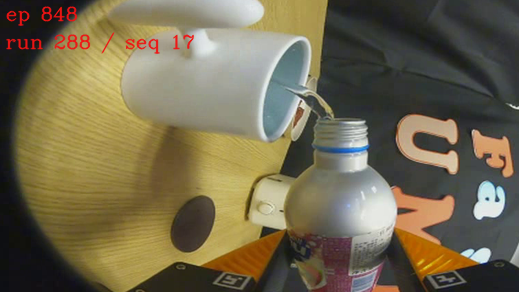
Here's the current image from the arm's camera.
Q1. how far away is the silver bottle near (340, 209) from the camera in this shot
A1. 3.7 in

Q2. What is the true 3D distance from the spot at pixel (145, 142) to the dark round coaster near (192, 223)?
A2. 5.9 in

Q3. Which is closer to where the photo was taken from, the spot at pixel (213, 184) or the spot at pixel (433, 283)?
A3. The spot at pixel (433, 283)

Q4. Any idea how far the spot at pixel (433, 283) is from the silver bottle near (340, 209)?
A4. 2.3 in

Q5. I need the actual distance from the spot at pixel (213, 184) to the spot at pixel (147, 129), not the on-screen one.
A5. 6.2 in

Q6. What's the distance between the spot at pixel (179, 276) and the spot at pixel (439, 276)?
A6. 4.3 in

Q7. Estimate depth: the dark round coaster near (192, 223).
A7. 10.2 in

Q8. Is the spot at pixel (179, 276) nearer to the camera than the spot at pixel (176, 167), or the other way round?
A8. The spot at pixel (179, 276)

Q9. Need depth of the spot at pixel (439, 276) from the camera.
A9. 2.1 in

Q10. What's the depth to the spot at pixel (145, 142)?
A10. 6.2 in

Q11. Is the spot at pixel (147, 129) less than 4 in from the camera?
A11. No

